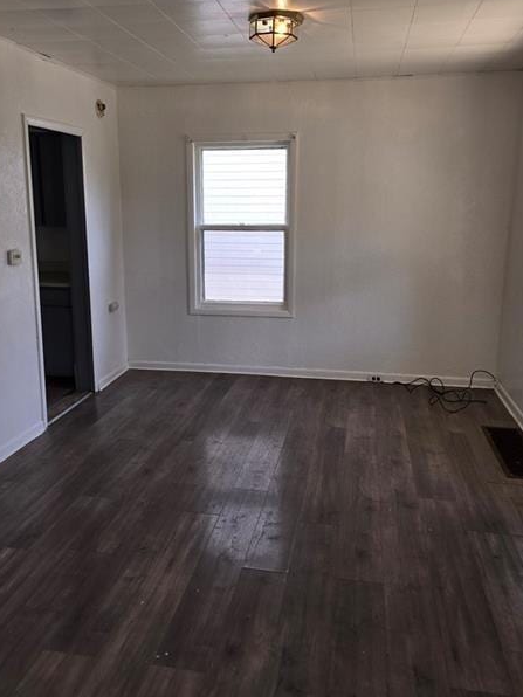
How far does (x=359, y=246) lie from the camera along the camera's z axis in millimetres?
4930

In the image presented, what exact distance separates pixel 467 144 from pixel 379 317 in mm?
1521

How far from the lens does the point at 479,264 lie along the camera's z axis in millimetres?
4813

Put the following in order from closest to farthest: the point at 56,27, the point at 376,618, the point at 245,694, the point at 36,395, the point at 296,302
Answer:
1. the point at 245,694
2. the point at 376,618
3. the point at 56,27
4. the point at 36,395
5. the point at 296,302

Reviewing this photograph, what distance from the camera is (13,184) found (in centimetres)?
353

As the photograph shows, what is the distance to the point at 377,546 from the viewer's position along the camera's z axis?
2702 mm

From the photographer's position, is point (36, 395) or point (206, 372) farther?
point (206, 372)

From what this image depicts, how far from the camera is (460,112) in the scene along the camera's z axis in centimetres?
459

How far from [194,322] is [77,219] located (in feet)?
4.57

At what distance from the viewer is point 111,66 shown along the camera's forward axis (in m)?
4.15

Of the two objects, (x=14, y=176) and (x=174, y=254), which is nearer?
(x=14, y=176)

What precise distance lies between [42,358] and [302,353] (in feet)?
7.34

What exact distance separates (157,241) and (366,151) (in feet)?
6.38

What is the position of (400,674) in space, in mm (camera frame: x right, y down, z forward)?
(460, 1077, 1969)

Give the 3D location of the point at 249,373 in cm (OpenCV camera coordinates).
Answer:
(-11, 23, 536)

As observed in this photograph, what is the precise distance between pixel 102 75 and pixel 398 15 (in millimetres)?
2414

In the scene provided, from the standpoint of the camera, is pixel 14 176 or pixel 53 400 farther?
pixel 53 400

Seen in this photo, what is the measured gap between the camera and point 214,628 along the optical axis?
2.17 metres

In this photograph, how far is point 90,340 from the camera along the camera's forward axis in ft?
15.6

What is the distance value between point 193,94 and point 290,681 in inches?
175

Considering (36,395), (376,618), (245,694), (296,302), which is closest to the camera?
(245,694)

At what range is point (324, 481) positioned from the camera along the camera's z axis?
3332mm

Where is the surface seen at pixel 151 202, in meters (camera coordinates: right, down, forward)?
(-0.97, -1.28, 5.15)
